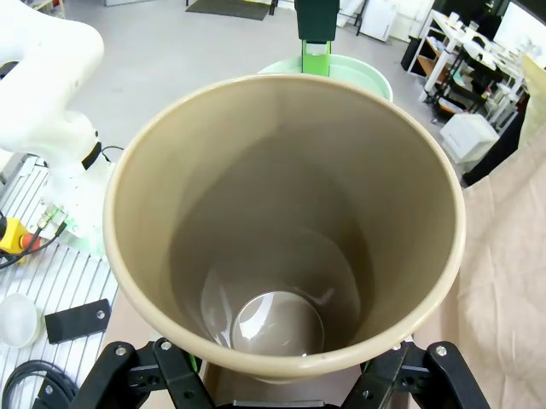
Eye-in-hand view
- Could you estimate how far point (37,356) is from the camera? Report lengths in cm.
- Approx. 42 cm
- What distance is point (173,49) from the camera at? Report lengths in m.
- Approx. 2.30 m
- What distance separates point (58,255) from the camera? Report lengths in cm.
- Approx. 55 cm
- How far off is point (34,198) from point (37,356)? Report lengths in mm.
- Approx. 387 mm
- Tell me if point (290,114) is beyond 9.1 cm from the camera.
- Yes
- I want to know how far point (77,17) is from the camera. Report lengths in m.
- Approx. 2.62 m
